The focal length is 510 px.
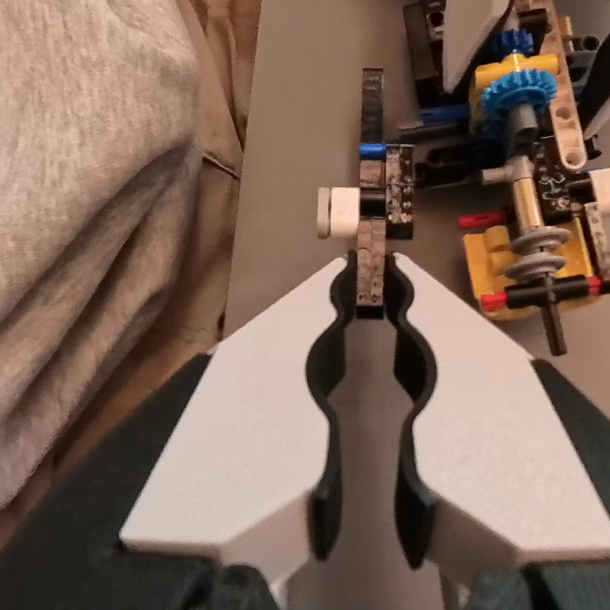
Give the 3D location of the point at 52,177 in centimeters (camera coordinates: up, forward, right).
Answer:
(3.9, 17.1, -7.6)

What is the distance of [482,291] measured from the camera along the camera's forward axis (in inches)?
6.49

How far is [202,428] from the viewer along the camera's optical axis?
0.271 feet

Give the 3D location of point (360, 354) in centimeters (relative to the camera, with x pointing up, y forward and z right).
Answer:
(-1.9, 19.3, 2.3)

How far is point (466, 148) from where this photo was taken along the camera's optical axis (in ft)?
0.550

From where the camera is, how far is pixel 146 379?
22.7 cm

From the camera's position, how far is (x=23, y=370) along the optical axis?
0.612ft

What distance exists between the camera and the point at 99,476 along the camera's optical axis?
0.077 meters

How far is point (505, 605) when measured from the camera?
5.5 centimetres

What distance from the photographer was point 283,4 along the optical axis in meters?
0.235

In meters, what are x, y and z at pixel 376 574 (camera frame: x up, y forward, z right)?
(-0.093, 0.176, 0.026)

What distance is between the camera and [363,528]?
0.180m
